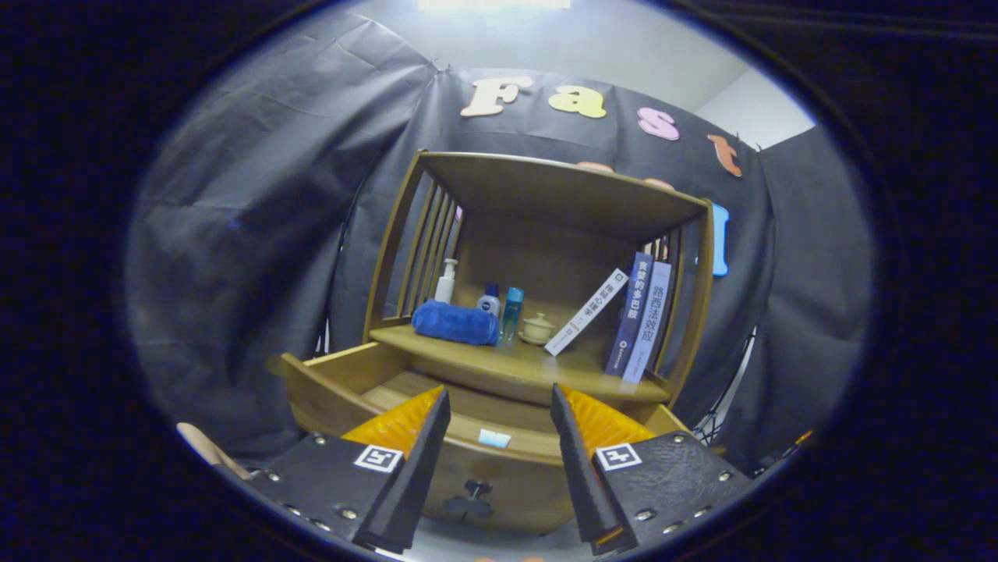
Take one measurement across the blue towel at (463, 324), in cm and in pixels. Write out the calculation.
Physical span ≈ 17.2 cm
Edge pixels: (413, 314), (498, 332)
Span in the image = √((498 - 413)² + (332 - 314)²) = 87 px
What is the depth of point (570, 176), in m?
0.399
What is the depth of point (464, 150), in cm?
77.1
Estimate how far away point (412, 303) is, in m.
0.537
